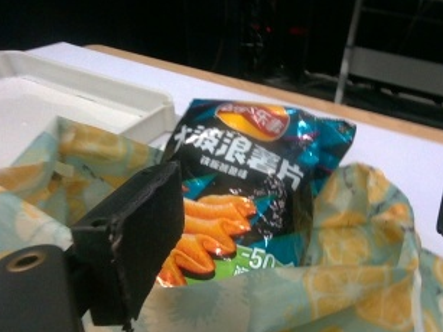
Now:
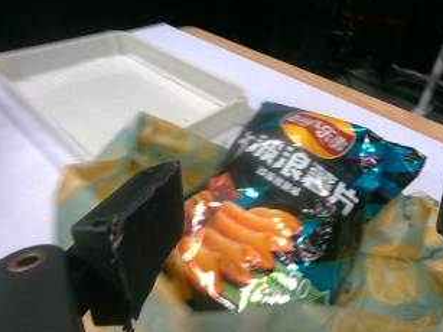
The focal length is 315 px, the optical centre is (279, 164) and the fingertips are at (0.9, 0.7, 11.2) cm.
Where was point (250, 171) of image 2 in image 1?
[193, 161]
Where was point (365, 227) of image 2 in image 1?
[314, 203]
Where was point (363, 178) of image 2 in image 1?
[304, 155]
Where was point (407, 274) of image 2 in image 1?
[359, 239]
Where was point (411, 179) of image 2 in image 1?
[347, 149]
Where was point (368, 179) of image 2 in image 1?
[309, 155]
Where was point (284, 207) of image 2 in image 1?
[235, 190]
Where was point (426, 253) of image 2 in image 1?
[372, 210]
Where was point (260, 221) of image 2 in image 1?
[212, 209]
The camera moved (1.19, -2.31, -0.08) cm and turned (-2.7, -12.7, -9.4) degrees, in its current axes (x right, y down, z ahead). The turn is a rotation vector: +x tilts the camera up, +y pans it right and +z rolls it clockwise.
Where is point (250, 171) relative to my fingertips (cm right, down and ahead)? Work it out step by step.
In image 1: (193, 161)
Lens distortion: small
With the camera's turn undone = (193, 161) rotated by (2.7, 12.7, 9.4) degrees = (267, 139)
Parallax in y = 139 - 171 = -32 px
Pixels from centre = 139 - 164 = -25 px
Depth = (focal length · move down - pixels from centre · move ahead) / parallax = (315 · (-2.31) - (-25) · (-0.08)) / (-32) = (-727.65 - 2) / (-32) = -729.65 / (-32) = 22.8 cm
Right of the camera = (x - centre x) · depth / focal length = (250 - 279) · 22.8 / 315 = -2.1 cm
Down from the camera = (y - centre y) · depth / focal length = (171 - 164) · 22.8 / 315 = 0.5 cm
From the fingertips = (right, down, depth) - fingertips = (-2.1, 0.5, 22.8) - (0.9, 0.7, 11.2) = (-3.0, -0.2, 11.6) cm
Between the fingers? no
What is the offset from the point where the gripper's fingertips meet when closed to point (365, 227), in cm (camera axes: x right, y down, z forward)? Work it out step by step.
In image 1: (314, 203)
Lens distortion: small
With the camera's turn undone = (314, 203) rotated by (2.7, 12.7, 9.4) degrees = (381, 201)
Parallax in y = 201 - 227 = -26 px
Pixels from centre = 201 - 164 = 37 px
Depth = (focal length · move down - pixels from centre · move ahead) / parallax = (315 · (-2.31) - 37 · (-0.08)) / (-26) = (-727.65 - (-2.96)) / (-26) = -724.69 / (-26) = 27.9 cm
Right of the camera = (x - centre x) · depth / focal length = (365 - 279) · 27.9 / 315 = 7.6 cm
Down from the camera = (y - centre y) · depth / focal length = (227 - 164) · 27.9 / 315 = 5.6 cm
From the fingertips = (right, down, depth) - fingertips = (7.6, 5.6, 27.9) - (0.9, 0.7, 11.2) = (6.7, 4.9, 16.7) cm
Between the fingers? no
